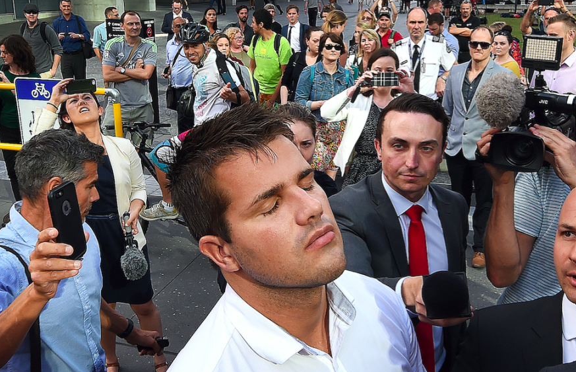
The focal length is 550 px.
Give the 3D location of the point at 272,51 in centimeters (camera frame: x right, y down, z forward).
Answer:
(-26, -218, 893)

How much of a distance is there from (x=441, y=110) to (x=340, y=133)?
2930 mm

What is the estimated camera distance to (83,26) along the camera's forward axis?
11.8m

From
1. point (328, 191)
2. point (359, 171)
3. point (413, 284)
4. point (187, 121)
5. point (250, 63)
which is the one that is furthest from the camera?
point (250, 63)

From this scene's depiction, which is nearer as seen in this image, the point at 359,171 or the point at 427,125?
the point at 427,125

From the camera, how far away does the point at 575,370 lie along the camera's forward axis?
130 centimetres

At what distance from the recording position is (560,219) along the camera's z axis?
201 centimetres

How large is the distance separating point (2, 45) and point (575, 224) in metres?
6.69

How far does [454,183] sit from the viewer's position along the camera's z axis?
5854 mm

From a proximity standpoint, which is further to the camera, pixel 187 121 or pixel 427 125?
pixel 187 121

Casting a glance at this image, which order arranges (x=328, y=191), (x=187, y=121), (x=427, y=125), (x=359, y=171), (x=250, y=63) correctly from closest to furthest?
(x=427, y=125) → (x=328, y=191) → (x=359, y=171) → (x=187, y=121) → (x=250, y=63)

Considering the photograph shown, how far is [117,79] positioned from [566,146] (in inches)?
244

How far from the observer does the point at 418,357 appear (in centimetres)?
179

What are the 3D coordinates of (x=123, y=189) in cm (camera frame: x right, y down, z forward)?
(-118, 3, 395)

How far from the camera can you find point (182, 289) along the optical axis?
5160 mm

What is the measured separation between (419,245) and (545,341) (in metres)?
0.67

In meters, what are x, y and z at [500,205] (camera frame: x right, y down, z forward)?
(0.95, 0.09, 2.45)

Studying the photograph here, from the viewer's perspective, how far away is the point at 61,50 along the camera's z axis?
1037 cm

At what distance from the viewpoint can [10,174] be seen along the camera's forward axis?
21.8 ft

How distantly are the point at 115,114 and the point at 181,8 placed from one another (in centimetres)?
806

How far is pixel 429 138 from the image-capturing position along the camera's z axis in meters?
2.63

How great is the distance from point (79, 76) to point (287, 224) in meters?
11.6

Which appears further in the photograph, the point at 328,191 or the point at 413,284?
the point at 328,191
